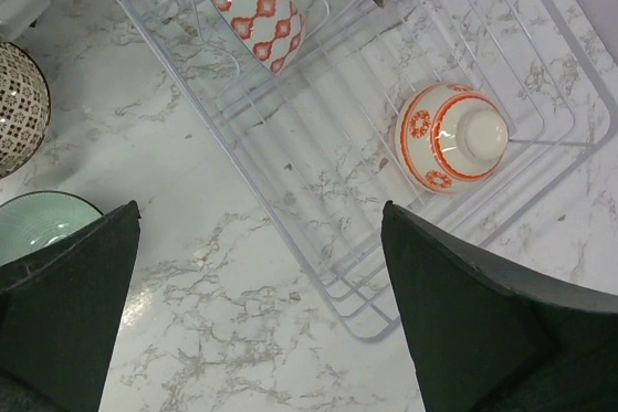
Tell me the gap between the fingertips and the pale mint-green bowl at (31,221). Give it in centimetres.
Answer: 28.0
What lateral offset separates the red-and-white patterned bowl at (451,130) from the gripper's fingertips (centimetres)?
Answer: 17.2 to the right
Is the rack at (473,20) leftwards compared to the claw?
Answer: No
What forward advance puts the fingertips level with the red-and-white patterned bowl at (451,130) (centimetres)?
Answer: 18.7
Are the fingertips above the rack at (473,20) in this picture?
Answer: No
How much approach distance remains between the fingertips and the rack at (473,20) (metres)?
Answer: 0.345
